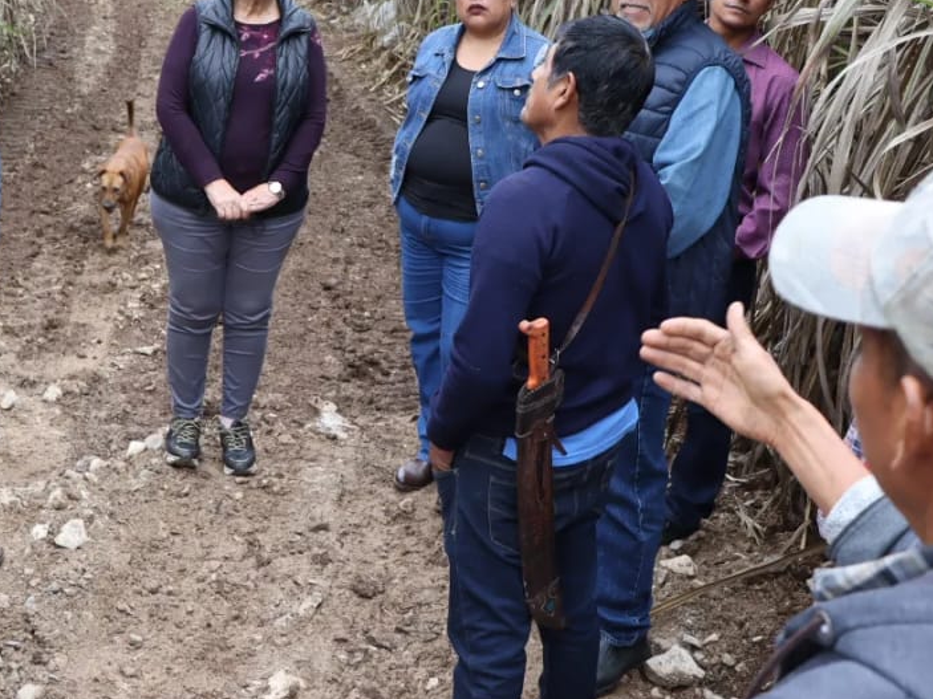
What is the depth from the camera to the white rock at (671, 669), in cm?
330.1
